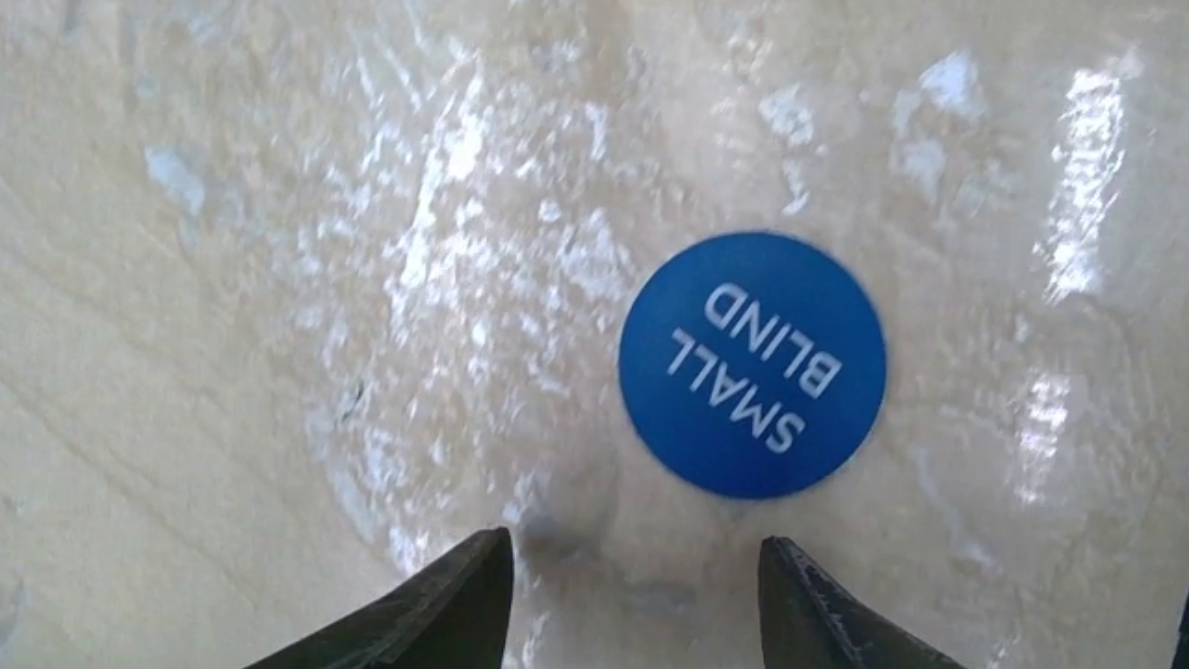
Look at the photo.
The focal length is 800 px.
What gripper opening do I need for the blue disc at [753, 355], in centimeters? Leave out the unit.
4.9
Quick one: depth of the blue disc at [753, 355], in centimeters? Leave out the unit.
14.8
